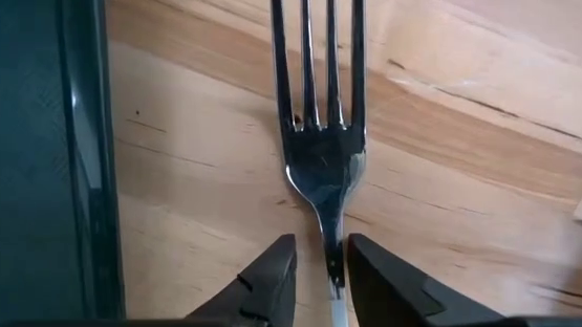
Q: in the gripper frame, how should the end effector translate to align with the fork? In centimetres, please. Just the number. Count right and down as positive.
-0.2, -3.3
